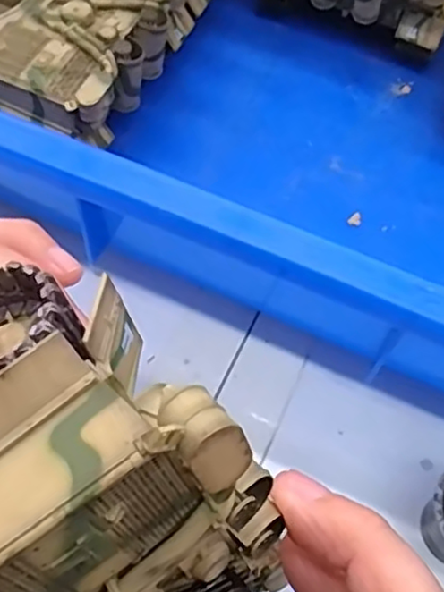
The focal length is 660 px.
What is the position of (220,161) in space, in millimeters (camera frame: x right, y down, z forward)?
(-1, -63, 312)

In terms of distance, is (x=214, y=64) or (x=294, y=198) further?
(x=214, y=64)

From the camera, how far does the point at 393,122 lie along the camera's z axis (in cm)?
33.4

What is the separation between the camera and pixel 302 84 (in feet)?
1.120

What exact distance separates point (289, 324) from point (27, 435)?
191mm

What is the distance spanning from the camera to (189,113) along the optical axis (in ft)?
1.068

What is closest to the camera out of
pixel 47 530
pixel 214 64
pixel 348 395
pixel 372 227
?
pixel 47 530

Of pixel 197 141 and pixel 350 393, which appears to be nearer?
pixel 350 393

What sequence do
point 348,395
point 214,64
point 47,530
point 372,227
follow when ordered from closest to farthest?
point 47,530 → point 348,395 → point 372,227 → point 214,64

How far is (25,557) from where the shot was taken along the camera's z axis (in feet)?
0.309

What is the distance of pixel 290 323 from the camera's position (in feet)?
0.925

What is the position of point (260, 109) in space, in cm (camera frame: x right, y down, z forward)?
(1.9, -9.2, 33.0)

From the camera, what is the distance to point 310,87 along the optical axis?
34.1 cm

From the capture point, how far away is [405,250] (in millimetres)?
298

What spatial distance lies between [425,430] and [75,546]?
196 millimetres

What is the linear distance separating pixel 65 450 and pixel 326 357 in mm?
190

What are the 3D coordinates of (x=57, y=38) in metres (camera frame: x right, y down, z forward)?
(-0.068, -0.106, 0.275)

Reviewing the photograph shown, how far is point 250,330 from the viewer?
0.282m

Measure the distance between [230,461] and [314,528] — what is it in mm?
41

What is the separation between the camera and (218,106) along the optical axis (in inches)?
12.97

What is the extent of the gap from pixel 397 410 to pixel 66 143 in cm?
16.5

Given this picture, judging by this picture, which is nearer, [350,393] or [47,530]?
[47,530]

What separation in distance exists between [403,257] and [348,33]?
13.8 centimetres
